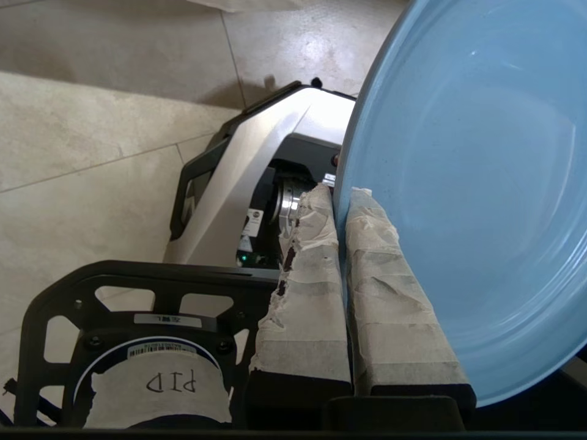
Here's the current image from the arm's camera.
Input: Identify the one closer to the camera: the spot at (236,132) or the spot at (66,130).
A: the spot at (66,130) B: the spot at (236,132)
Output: B: the spot at (236,132)
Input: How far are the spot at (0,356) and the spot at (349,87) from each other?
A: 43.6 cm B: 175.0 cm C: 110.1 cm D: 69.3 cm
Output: C: 110.1 cm
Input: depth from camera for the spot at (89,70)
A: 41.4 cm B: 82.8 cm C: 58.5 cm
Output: B: 82.8 cm
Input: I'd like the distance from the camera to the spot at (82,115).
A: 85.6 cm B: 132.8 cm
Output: A: 85.6 cm
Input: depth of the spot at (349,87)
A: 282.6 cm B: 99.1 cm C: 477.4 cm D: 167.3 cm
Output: B: 99.1 cm
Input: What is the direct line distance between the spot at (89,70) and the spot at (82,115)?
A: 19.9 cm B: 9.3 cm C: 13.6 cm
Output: B: 9.3 cm
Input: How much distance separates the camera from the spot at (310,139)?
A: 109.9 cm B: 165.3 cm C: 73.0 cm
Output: C: 73.0 cm
